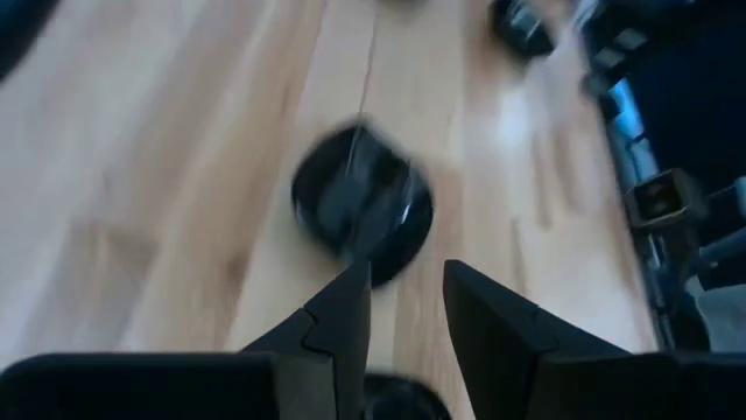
The breadth of the wavy round plate near (363, 204) is about 8 cm.
